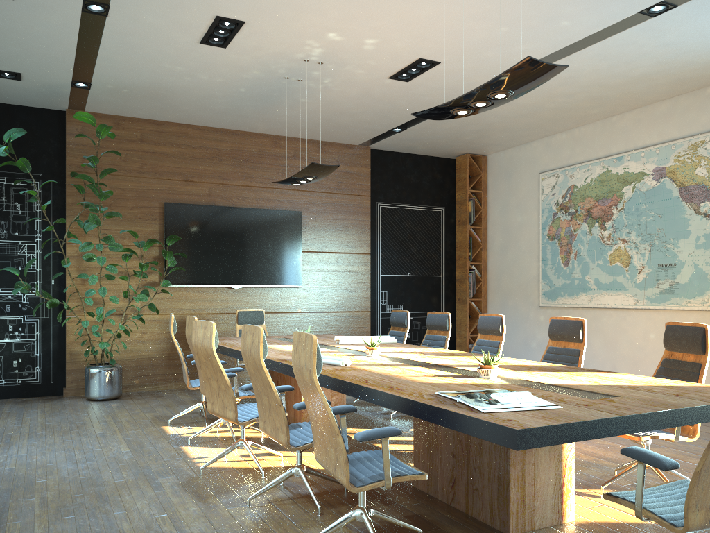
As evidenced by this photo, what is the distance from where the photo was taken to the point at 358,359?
4.86 metres

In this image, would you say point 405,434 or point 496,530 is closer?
point 496,530

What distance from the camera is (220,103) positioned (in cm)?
773

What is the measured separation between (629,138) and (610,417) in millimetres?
6532

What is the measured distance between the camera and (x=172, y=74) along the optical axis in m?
6.71

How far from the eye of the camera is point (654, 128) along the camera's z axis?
771cm

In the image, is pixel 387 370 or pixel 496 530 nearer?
pixel 496 530

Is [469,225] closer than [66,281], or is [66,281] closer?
[66,281]

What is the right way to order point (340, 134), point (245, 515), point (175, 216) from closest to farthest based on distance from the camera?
point (245, 515) < point (175, 216) < point (340, 134)

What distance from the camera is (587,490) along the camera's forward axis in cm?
412

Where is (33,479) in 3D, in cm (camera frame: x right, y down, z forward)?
(-228, 131, 435)

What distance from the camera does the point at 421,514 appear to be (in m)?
3.66

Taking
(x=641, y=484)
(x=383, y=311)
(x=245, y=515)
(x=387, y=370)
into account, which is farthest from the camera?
(x=383, y=311)

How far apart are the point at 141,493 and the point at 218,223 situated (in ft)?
17.4

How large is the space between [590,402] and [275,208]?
6968 millimetres

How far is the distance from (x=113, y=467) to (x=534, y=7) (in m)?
5.02

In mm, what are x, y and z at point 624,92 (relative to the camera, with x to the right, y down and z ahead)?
(3203, -2403, 7303)

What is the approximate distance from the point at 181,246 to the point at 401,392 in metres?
6.04

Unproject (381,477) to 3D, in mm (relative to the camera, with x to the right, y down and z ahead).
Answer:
(130, 888, 2985)

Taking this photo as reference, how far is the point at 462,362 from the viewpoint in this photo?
15.3 feet

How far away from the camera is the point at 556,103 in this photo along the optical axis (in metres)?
7.70

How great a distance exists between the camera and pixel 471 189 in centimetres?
1078

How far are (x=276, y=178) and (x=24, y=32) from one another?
4117mm
